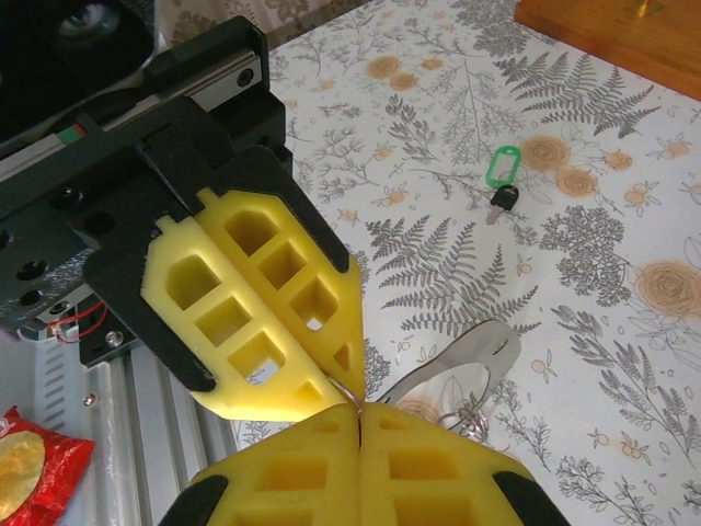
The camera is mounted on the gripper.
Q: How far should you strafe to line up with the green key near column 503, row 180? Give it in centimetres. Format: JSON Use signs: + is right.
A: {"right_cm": 12.6}
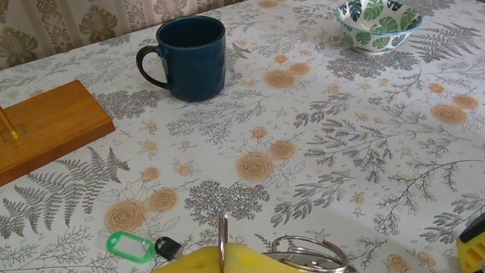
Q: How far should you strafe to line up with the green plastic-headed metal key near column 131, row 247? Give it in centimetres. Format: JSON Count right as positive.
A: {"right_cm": -8.1}
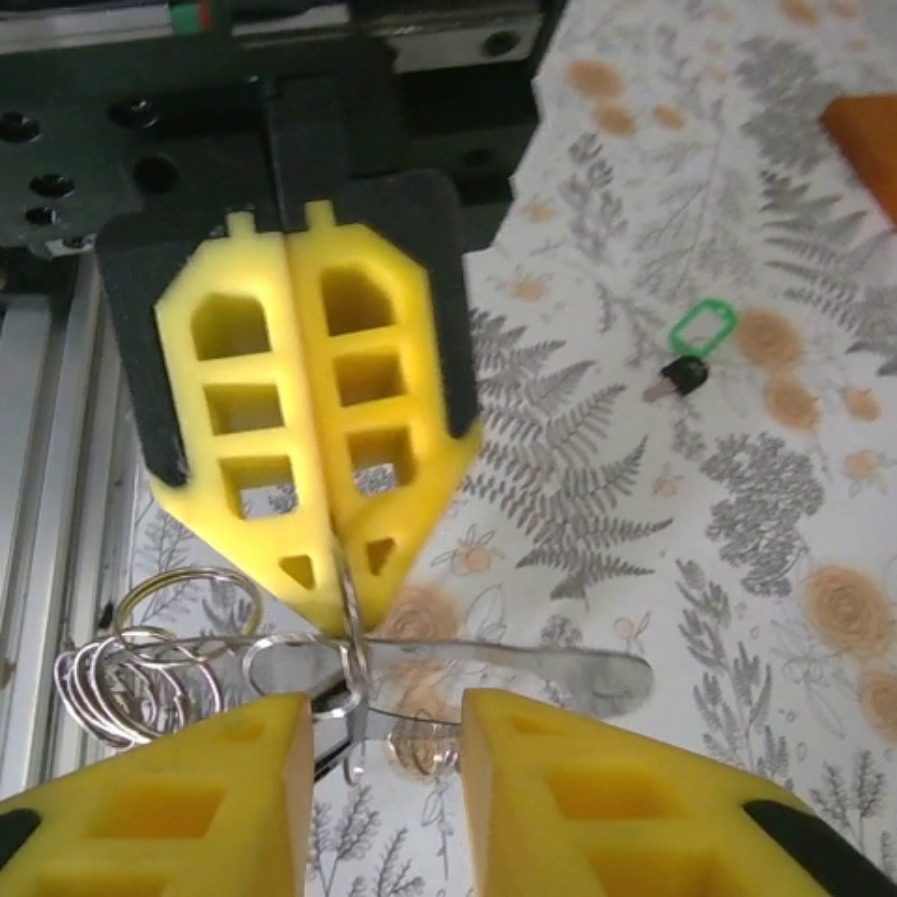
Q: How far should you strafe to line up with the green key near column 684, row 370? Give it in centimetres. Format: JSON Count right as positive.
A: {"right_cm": 15.5}
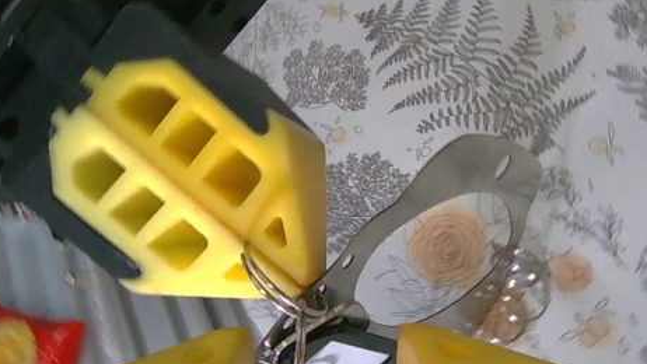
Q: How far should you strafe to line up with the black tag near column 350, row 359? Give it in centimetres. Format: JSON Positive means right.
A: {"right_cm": 0.6}
